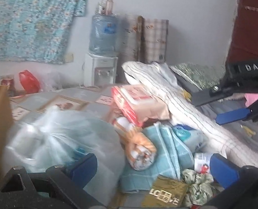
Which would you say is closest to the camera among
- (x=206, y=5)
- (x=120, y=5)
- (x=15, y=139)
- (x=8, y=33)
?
(x=15, y=139)

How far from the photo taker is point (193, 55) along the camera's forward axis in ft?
7.95

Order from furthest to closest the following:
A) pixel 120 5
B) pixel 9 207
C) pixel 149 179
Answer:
pixel 120 5, pixel 149 179, pixel 9 207

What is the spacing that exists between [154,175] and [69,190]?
264 mm

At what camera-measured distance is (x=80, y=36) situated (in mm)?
1773

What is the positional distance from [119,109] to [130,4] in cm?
163.8

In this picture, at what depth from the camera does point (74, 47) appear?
70.72 inches

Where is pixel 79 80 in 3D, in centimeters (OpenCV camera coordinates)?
(-53.6, -25.8, 197.2)

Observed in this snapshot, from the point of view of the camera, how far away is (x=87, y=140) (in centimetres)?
29.1

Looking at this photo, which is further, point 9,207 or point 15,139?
point 15,139

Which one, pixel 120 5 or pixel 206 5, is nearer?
pixel 120 5

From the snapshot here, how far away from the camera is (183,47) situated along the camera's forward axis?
2.29m

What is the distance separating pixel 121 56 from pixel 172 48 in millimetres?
721

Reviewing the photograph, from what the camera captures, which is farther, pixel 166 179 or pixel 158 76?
pixel 158 76

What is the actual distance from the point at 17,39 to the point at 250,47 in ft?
9.70

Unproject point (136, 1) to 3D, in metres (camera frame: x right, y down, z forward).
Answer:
(0.050, -1.105, 1.812)

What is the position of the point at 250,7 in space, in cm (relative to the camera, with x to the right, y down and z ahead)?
(174.7, -149.8, 211.9)

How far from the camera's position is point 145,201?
0.27 metres

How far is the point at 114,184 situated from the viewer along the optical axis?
0.889 feet

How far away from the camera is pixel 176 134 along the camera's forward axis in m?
0.38

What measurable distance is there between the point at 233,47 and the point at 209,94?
2.93m

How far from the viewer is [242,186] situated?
68mm

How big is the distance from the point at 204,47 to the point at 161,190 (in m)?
2.58
